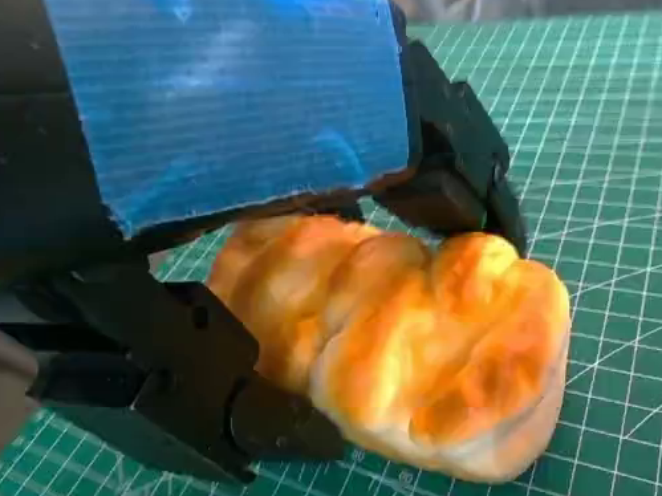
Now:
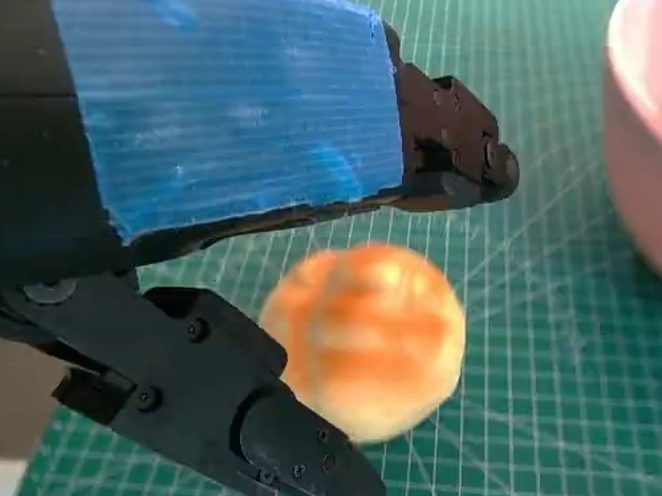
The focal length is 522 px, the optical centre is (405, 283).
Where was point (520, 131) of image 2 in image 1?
[625, 347]
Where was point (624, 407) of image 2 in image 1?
out of view
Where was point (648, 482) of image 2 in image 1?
out of view
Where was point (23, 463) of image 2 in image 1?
out of view
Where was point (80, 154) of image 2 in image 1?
on the gripper
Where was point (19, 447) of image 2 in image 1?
out of view
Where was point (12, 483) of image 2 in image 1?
out of view
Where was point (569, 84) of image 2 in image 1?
out of view
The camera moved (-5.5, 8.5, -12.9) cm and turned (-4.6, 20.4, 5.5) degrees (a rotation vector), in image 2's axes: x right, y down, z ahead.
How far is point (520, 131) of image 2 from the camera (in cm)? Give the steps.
Match in image 1: (625, 347)
Lens distortion: small
Without the rotation = (625, 347) rotated by (4.6, -20.4, -5.5) degrees = (430, 290)
Shift in y = 290 - 131 = 159 px
Pixels from centre = 290 - 283 = 7 px
Depth = (focal length × move down - pixels from centre × move ahead) / shift = (522 × 8.5 - 7 × (-12.9)) / 159 = (4437 - (-90.3)) / 159 = 4527.3 / 159 = 28.5 cm
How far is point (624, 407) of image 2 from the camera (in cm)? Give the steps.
Match in image 1: out of view, so can't triangulate
Depth ≈ 19.8 cm
